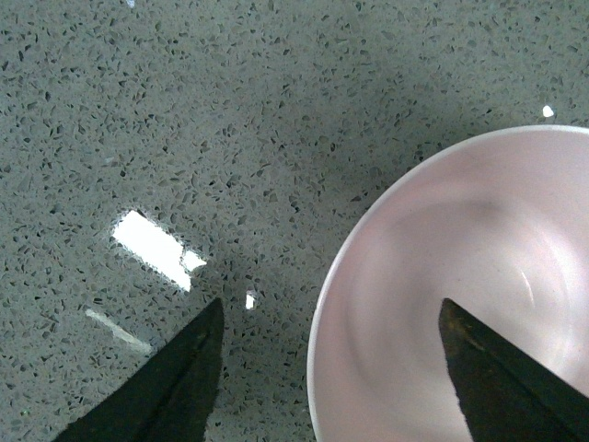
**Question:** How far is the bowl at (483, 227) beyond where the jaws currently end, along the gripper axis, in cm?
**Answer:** Something like 4.0cm.

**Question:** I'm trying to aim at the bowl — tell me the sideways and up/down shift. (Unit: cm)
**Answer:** Shift 6.1cm right and 0.2cm up.

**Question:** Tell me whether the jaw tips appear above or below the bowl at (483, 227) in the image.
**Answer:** The jaw tips appear below the bowl at (483, 227) in the image.

